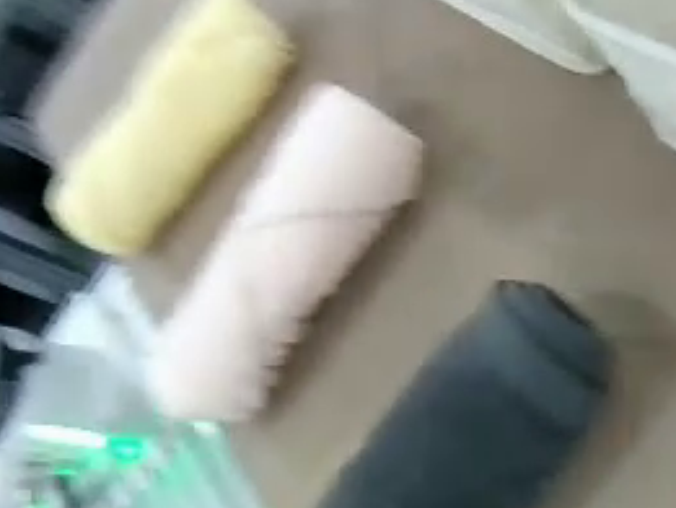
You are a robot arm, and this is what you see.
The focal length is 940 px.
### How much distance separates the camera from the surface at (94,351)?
96.8 cm

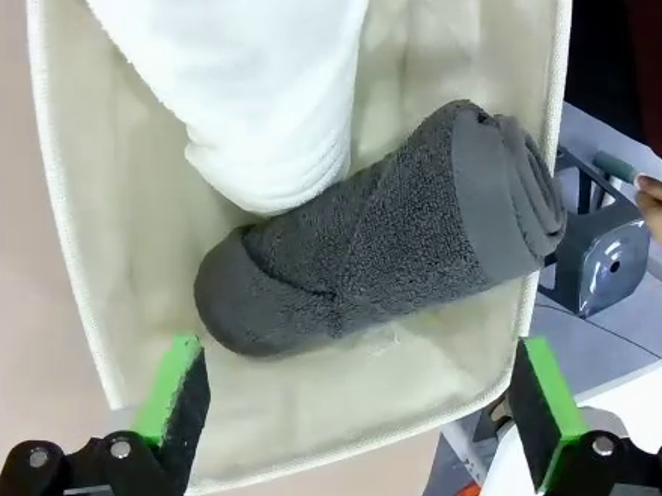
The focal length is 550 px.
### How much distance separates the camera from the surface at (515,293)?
28.6 cm

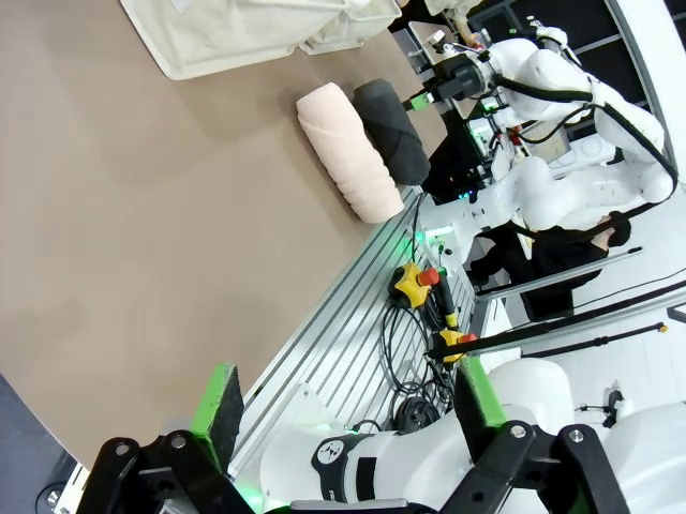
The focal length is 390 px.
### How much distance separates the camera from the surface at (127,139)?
32.2 cm

